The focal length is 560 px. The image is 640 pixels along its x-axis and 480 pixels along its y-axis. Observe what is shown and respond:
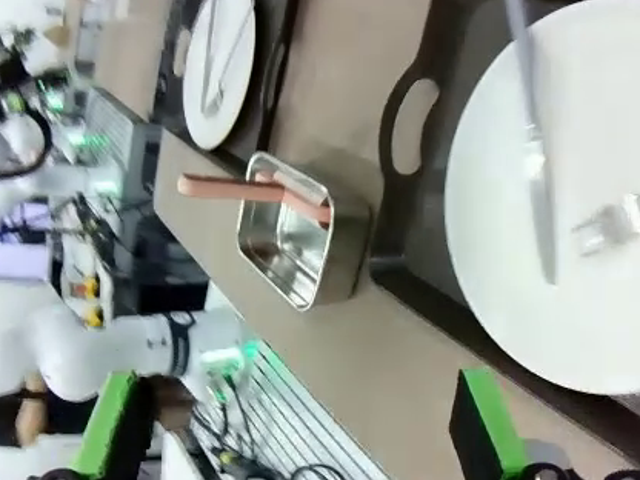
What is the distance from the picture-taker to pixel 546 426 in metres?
0.38

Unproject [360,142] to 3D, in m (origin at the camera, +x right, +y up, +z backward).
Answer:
(0.042, 0.100, -0.567)

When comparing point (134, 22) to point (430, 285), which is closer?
point (430, 285)

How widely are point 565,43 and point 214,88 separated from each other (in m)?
0.62

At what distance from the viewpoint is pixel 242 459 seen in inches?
41.94

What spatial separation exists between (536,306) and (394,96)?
0.21m

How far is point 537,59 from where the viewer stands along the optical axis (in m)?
0.36

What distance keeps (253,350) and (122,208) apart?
115.5cm

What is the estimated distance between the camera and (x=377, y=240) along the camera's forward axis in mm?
504

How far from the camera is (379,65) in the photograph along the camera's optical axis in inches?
21.44

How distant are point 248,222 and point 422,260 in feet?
0.84

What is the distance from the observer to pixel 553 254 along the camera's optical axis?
365 mm

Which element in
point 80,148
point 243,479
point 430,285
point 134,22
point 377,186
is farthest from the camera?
point 80,148

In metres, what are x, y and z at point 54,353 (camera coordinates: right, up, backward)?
(-0.429, -0.184, -0.822)

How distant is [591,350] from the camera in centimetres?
32.9

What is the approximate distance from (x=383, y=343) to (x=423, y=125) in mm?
211

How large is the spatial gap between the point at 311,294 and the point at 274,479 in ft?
2.02

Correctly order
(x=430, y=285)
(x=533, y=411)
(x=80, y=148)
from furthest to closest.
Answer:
(x=80, y=148)
(x=430, y=285)
(x=533, y=411)

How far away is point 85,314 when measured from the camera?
2.14m

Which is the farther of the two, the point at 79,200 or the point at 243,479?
the point at 79,200

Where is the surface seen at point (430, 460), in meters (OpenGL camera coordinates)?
(0.101, -0.201, -0.475)

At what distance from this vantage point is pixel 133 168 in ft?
6.44

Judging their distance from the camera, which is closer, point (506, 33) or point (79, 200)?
point (506, 33)
